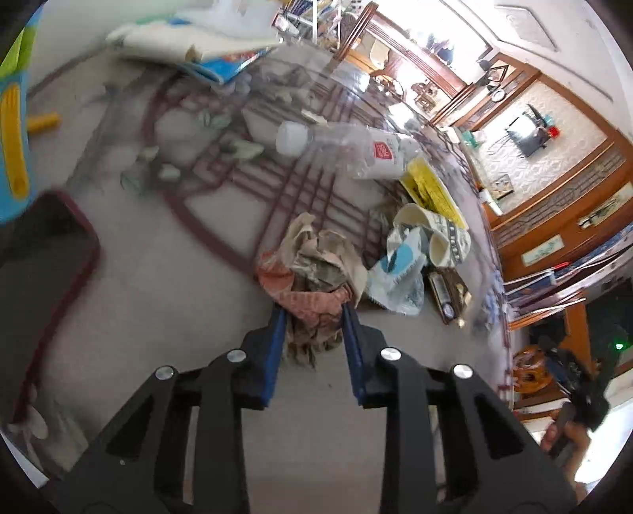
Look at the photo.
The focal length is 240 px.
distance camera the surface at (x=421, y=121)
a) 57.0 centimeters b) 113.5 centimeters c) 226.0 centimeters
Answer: a) 57.0 centimeters
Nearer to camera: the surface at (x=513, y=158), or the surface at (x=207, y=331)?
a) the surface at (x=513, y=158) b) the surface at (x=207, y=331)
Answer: b) the surface at (x=207, y=331)
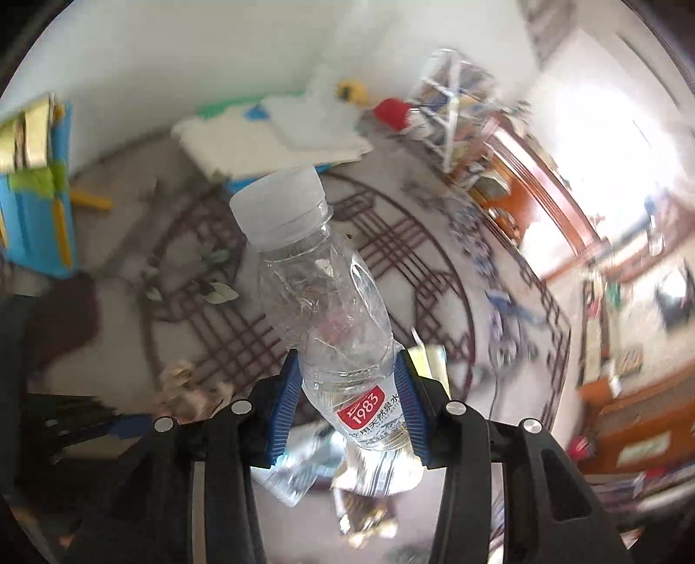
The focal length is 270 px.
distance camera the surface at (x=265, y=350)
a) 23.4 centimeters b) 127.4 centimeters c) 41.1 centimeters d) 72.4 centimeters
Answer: a) 23.4 centimeters
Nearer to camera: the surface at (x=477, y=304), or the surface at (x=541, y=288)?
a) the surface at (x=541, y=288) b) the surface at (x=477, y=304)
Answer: b) the surface at (x=477, y=304)
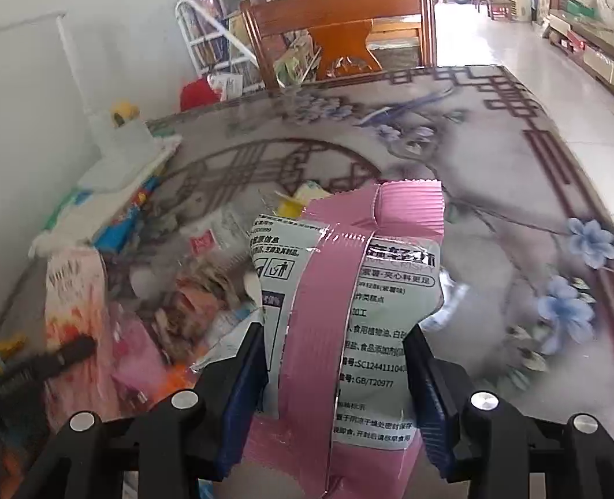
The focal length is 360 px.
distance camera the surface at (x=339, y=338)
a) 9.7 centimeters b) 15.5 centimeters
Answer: a) 9.7 centimeters
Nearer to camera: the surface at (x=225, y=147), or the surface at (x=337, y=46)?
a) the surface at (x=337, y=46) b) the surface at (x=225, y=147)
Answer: b) the surface at (x=225, y=147)
